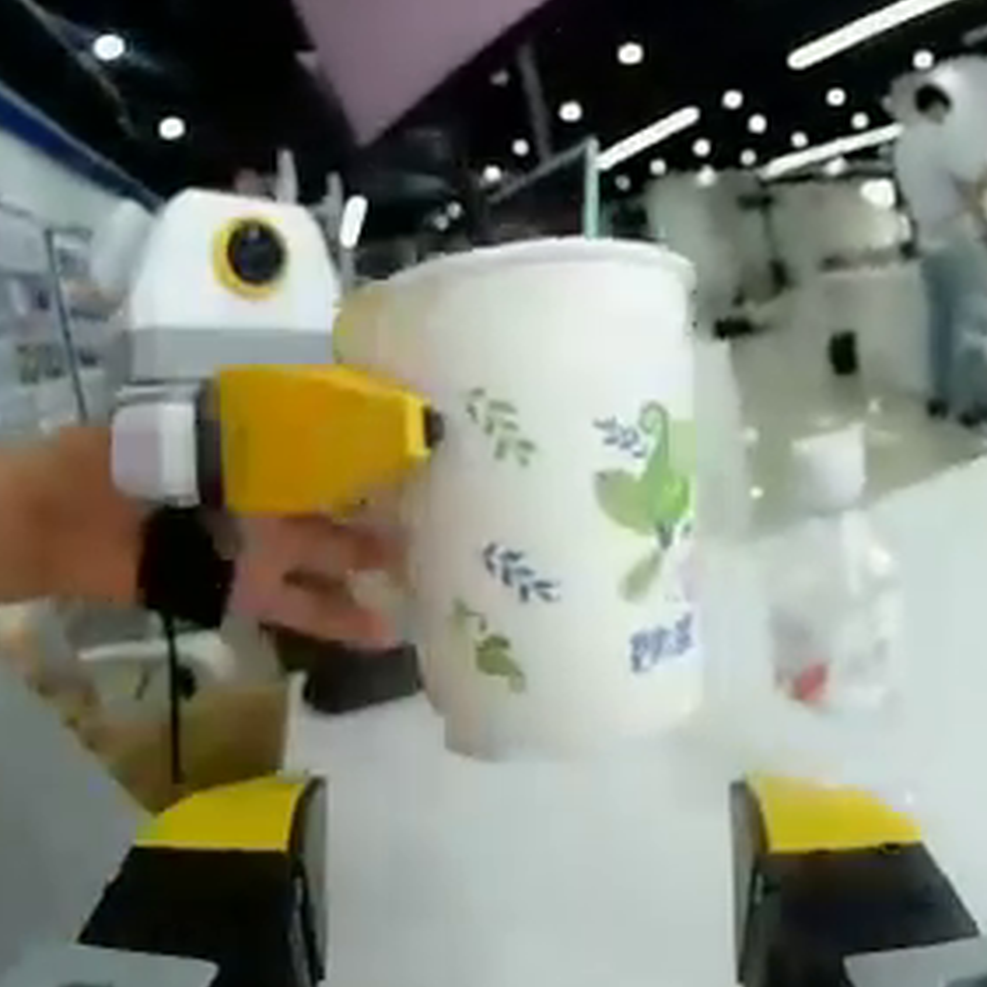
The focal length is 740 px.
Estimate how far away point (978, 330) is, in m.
2.673
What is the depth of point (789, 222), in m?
4.720
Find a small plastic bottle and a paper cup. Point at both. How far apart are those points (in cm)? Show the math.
Small plastic bottle: at (831, 589), depth ≈ 28.4 cm
Paper cup: at (551, 351), depth ≈ 11.0 cm
Difference in the image plane ≈ 14.2 cm
Depth difference = 28.4 - 11.0 = 17.4 cm
Straight-line distance = √(difference in the image plane² + depth difference²) = √(14.2² + 17.4²) = 22.5 cm
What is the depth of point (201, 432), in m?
0.144
